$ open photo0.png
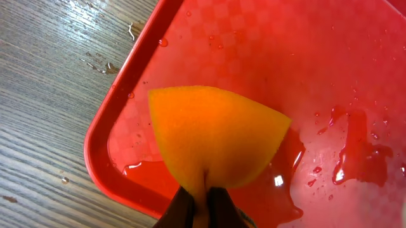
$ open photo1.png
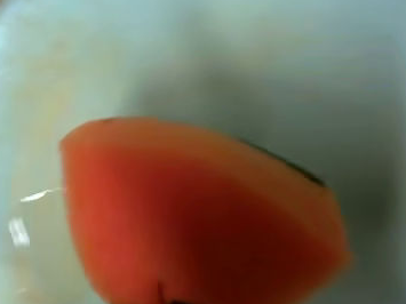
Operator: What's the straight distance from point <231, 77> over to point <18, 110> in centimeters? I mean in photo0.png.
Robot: 18.0cm
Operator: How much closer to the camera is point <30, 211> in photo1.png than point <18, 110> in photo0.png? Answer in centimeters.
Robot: 7.7cm
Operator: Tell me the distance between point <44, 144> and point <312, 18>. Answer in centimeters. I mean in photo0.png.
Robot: 26.7cm
